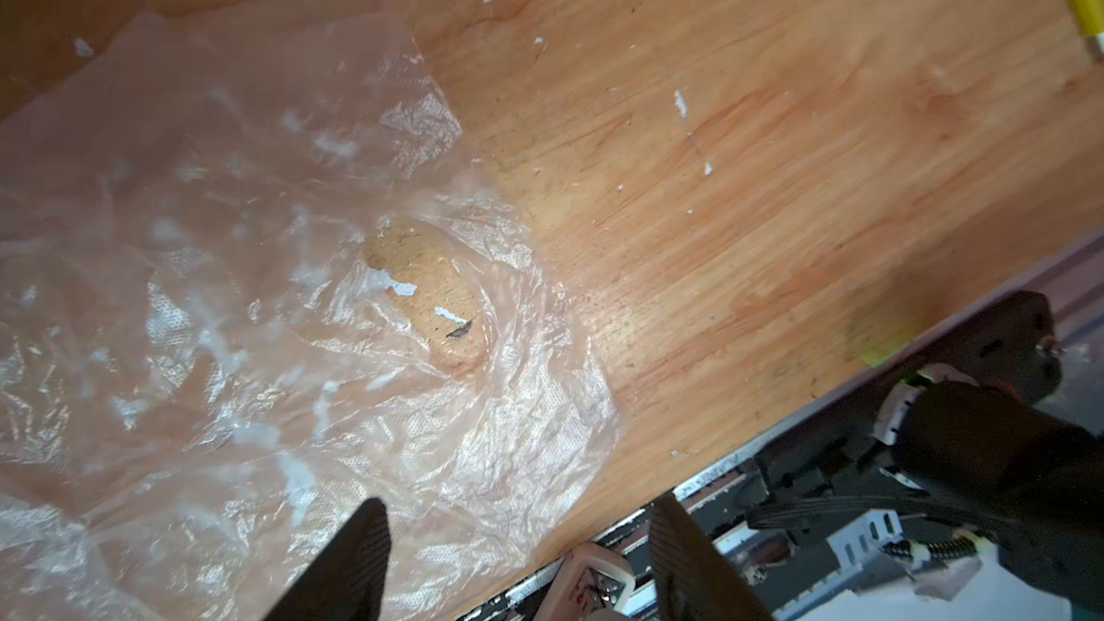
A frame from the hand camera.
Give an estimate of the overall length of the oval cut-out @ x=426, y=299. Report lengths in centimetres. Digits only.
8.0

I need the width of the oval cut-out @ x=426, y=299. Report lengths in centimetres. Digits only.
3.5

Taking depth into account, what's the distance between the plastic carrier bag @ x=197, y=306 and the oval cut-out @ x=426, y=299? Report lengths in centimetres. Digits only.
10.1

